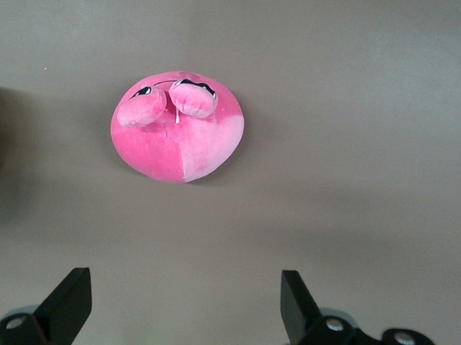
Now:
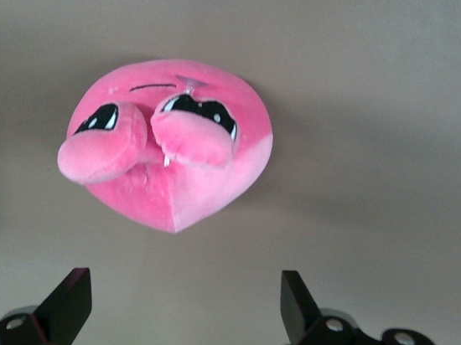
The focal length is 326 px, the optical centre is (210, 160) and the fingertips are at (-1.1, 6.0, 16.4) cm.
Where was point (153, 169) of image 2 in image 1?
[169, 127]
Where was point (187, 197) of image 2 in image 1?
[190, 145]
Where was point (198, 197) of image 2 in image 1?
[197, 147]
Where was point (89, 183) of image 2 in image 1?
[136, 124]
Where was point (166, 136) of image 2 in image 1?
[177, 95]
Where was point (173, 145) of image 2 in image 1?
[182, 98]
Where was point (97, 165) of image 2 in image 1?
[142, 110]
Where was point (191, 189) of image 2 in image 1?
[192, 140]
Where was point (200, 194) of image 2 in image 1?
[198, 145]
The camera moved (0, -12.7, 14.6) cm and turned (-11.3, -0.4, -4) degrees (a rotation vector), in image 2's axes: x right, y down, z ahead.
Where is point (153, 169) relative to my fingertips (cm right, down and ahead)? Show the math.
Same point in image 1: (169, 127)
Lens distortion: small
With the camera's turn undone = (169, 127) rotated by (11.3, 0.4, 4) degrees = (174, 57)
Shift in y = 57 − 169 = -112 px
Pixels from centre = 57 − 160 = -103 px
Depth = (focal length × move down − pixels from centre × move ahead) ÷ shift = (326 × (-12.7) − (-103) × 14.6) ÷ (-112) = (-4140.2 − (-1503.8)) ÷ (-112) = -2636.4 ÷ (-112) = 23.5 cm
Right of the camera = (x − centre x) × depth ÷ focal length = (153 − 210) × 23.5 ÷ 326 = -4.1 cm
Down from the camera = (y − centre y) × depth ÷ focal length = (169 − 160) × 23.5 ÷ 326 = 0.6 cm
From the fingertips = (right, down, depth) − fingertips = (-4.1, 0.6, 23.5) − (-1.1, 6.0, 16.4) = (-3.0, -5.4, 7.1) cm
If I closed now, would that point be between the fingertips? no
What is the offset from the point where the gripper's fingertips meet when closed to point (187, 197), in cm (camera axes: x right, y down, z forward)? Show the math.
Same point in image 1: (190, 145)
Lens distortion: small
With the camera's turn undone = (190, 145) rotated by (11.3, 0.4, 4) degrees = (195, 78)
Shift in y = 78 − 197 = -119 px
Pixels from centre = 78 − 160 = -82 px
Depth = (focal length × move down − pixels from centre × move ahead) ÷ shift = (326 × (-12.7) − (-82) × 14.6) ÷ (-119) = (-4140.2 − (-1197.2)) ÷ (-119) = -2943 ÷ (-119) = 24.7 cm
Right of the camera = (x − centre x) × depth ÷ focal length = (187 − 210) × 24.7 ÷ 326 = -1.7 cm
Down from the camera = (y − centre y) × depth ÷ focal length = (197 − 160) × 24.7 ÷ 326 = 2.8 cm
From the fingertips = (right, down, depth) − fingertips = (-1.7, 2.8, 24.7) − (-1.1, 6.0, 16.4) = (-0.6, -3.2, 8.3) cm
If I closed now, would that point be between the fingertips? no
